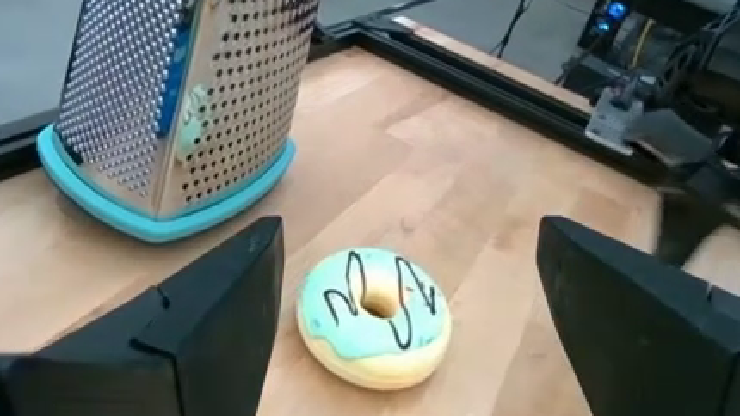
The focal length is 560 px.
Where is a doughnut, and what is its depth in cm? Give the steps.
Location: (372, 303)
Edge pixels: (304, 283), (444, 353)
Size in the image = sqrt((444 - 304)^2 + (353 - 283)^2) = 157 px
True size ≈ 7.9 cm
Depth = focal length * true size / size in the image = 560 * 7.9 / 157 = 28.2 cm
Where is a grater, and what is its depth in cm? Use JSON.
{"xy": [166, 148], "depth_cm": 28.2}
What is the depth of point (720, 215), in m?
0.30
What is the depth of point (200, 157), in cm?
29.8
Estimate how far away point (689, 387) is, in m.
0.07
